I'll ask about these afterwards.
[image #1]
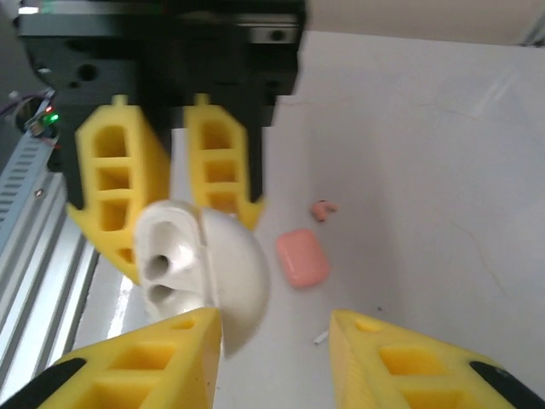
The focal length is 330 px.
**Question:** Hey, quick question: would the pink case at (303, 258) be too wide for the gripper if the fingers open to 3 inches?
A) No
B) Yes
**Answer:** A

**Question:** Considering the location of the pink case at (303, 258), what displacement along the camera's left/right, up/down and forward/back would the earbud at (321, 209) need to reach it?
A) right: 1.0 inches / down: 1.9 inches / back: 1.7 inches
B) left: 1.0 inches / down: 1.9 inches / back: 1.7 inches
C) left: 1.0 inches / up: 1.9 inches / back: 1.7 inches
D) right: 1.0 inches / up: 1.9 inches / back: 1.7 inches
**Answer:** B

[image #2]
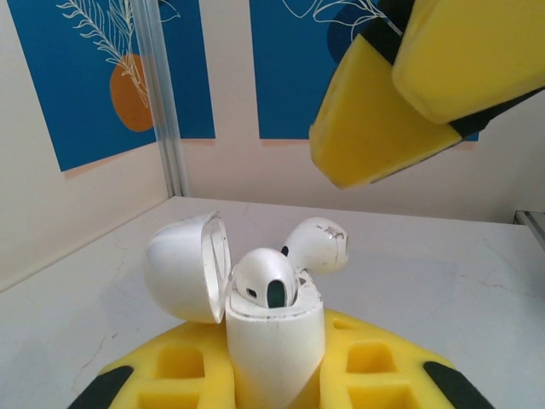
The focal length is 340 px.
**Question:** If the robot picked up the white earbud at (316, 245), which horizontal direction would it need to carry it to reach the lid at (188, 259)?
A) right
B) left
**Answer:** B

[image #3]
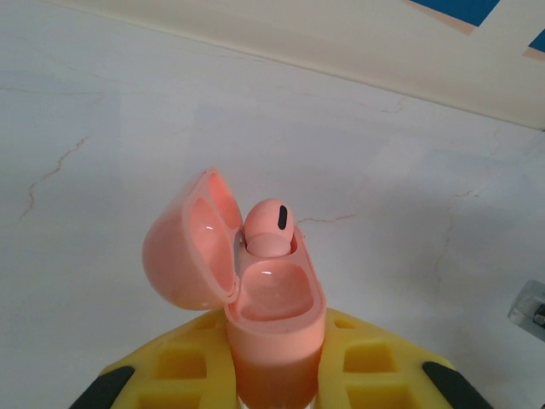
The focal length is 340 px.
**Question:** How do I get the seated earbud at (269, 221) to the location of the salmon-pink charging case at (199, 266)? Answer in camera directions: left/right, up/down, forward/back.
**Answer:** left: 0.5 inches / down: 0.3 inches / back: 1.1 inches

